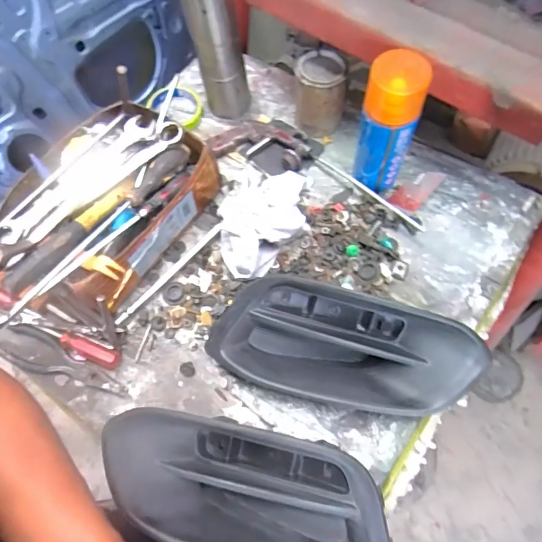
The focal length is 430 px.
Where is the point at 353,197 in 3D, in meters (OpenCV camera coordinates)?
(0.119, -0.107, 0.629)

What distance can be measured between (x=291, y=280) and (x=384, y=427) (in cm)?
20.3

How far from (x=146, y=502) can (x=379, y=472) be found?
0.251 metres

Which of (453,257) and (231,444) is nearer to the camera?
(231,444)

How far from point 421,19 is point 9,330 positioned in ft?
2.109

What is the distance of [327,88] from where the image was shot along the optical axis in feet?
1.927

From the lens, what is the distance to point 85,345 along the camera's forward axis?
0.548 meters

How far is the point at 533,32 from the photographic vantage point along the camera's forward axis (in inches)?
20.02

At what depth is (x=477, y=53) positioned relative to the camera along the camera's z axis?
0.494m

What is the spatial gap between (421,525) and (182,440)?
3.198 feet

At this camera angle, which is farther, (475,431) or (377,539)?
(475,431)

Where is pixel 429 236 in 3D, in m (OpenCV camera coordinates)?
(0.217, -0.047, 0.596)

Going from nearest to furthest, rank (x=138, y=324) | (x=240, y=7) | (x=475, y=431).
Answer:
(x=138, y=324) → (x=240, y=7) → (x=475, y=431)

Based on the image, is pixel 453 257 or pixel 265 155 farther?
pixel 265 155

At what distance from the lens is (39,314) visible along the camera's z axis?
56.9cm

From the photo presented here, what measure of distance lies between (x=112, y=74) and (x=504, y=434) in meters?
1.589

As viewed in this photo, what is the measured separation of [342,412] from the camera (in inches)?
20.44

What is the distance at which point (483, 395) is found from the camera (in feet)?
4.043

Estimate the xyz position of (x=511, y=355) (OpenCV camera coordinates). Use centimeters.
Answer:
(68.8, 24.0, 124.1)

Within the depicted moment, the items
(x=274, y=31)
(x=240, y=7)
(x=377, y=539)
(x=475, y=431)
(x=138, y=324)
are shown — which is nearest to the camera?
(x=377, y=539)

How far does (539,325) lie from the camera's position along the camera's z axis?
1.137 m

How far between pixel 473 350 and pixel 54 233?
49.6 centimetres

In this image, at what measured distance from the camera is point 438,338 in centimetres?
48.9
